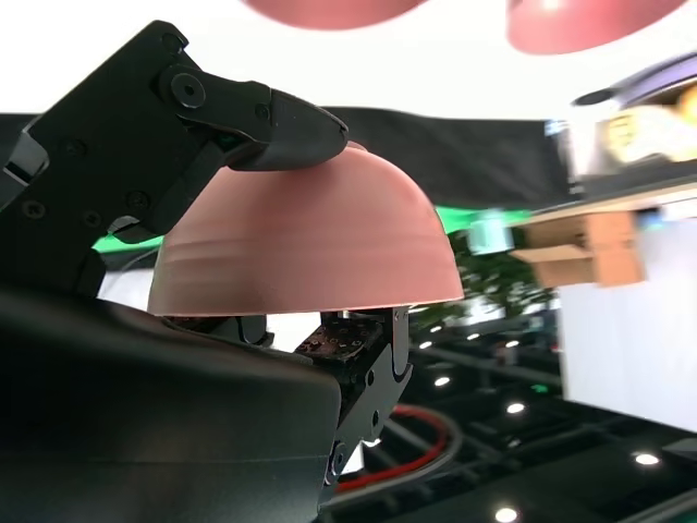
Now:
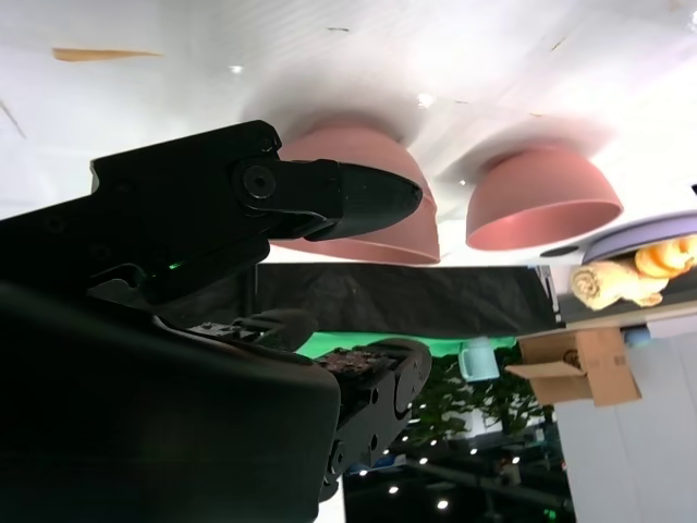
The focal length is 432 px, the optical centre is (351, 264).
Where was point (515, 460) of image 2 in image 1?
[511, 344]
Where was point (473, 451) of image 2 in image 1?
[472, 336]
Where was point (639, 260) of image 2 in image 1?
[685, 102]
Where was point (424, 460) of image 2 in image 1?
[425, 344]
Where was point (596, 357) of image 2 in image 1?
[604, 241]
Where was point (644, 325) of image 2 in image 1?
[657, 208]
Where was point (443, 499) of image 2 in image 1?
[442, 377]
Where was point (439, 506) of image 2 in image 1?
[437, 383]
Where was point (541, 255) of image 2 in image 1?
[575, 102]
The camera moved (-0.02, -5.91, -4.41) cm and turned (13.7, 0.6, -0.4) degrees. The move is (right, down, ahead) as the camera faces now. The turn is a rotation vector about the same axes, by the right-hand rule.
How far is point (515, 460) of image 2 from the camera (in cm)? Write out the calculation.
Match in image 1: (511, 344)
Lens distortion: small
Without the rotation = (511, 344) rotated by (-13.7, -0.6, 0.4) degrees = (517, 459)
Disparity in x = 517 - 515 = 2 px, too small to triangulate
Estimated depth: about 440.2 cm
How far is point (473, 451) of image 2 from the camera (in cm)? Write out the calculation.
Match in image 1: (472, 336)
Lens distortion: small
Without the rotation = (472, 336) rotated by (-13.7, -0.6, 0.4) degrees = (475, 449)
Disparity in x = 475 - 473 = 2 px, too small to triangulate
Estimated depth: about 450.4 cm
